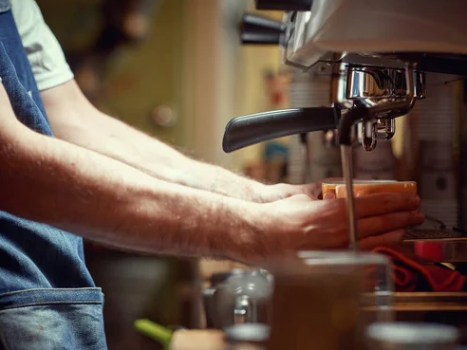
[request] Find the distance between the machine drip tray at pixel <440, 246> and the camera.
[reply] Approx. 113.9 cm.
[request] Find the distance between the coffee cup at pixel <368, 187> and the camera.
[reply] Approx. 113.6 cm.
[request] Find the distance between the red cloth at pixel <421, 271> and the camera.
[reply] Approx. 111.0 cm.
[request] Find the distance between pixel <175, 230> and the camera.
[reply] Approx. 108.2 cm.
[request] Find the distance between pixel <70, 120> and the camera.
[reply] Approx. 159.8 cm.
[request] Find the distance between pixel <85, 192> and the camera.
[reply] Approx. 108.3 cm.
